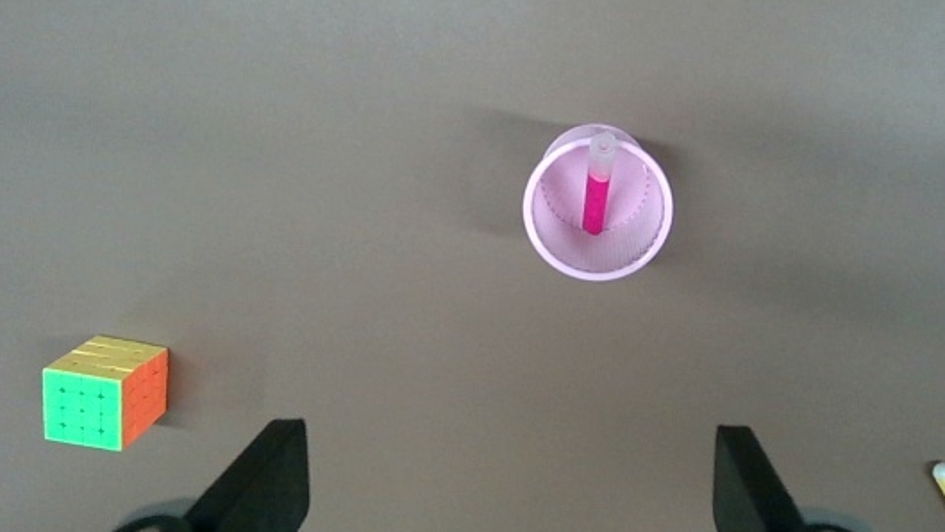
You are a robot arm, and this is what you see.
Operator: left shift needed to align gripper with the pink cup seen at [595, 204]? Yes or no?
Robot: No
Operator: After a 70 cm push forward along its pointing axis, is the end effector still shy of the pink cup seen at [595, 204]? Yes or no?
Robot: No
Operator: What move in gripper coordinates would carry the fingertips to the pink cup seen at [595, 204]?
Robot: 3.6 cm to the right / 3.6 cm up / 29.6 cm forward
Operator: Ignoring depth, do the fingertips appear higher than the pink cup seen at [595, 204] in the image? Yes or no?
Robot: No
